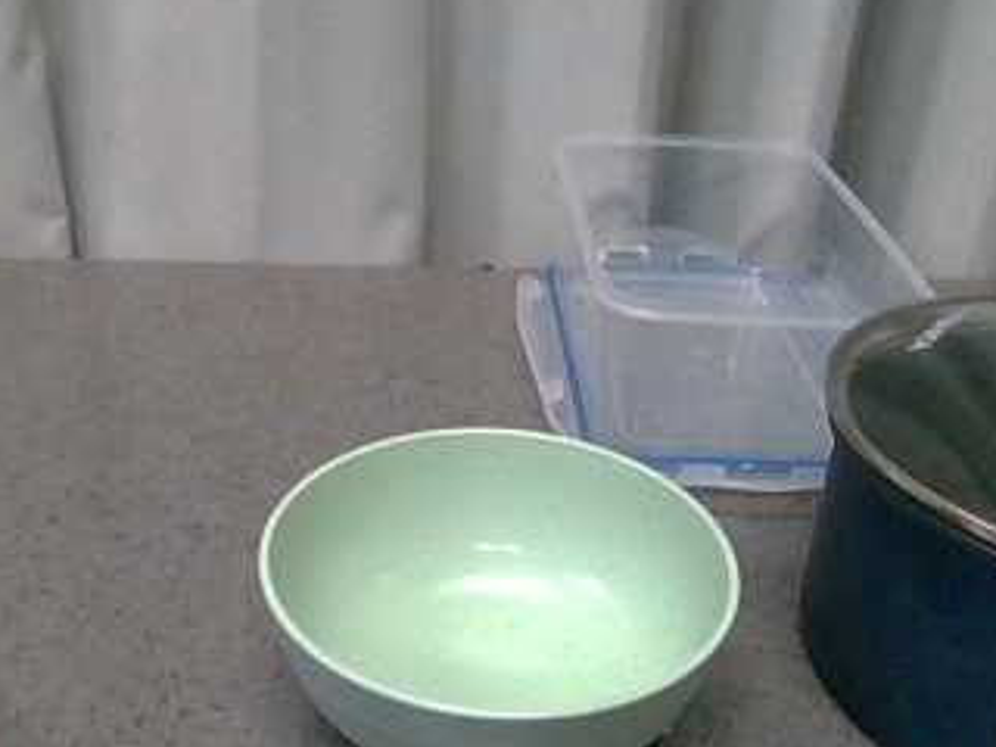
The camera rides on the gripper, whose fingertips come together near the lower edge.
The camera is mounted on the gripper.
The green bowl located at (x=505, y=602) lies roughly 32.1 cm from the fingertips.
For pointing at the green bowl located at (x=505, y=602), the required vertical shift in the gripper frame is down.
